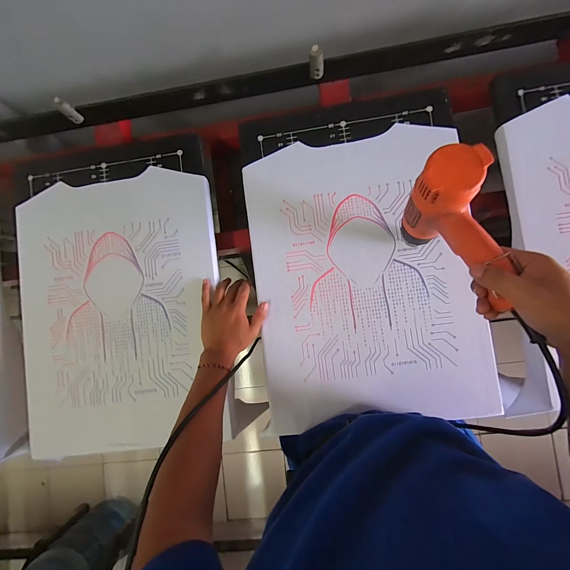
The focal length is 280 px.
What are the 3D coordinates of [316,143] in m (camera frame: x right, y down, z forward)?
(0.061, -0.271, 0.544)

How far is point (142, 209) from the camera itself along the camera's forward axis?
0.574m

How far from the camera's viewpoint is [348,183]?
1.746 ft

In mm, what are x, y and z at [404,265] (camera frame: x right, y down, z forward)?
(217, -35, 507)

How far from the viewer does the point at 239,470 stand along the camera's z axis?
4.893 ft

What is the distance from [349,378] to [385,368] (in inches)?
2.70

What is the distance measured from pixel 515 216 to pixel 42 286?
0.913 m

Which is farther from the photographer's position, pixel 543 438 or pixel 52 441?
pixel 52 441

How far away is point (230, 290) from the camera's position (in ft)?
1.767

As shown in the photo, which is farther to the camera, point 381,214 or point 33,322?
point 33,322

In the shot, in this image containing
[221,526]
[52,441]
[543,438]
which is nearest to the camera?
[543,438]

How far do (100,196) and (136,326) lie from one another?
271mm

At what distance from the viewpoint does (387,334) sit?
50.5 cm

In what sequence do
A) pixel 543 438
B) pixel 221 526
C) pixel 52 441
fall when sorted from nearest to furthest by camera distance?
pixel 543 438 < pixel 52 441 < pixel 221 526

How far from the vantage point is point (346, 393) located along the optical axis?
1.659ft

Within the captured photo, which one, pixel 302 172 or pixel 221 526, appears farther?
pixel 221 526

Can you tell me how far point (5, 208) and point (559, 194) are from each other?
1.135 metres

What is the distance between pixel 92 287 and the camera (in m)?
0.575

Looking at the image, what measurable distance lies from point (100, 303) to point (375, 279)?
53.7 cm

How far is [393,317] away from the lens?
0.505 meters

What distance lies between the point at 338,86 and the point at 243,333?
507mm

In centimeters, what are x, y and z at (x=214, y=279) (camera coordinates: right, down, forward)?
(-13.3, -0.9, 54.6)

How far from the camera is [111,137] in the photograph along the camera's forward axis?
0.611 m
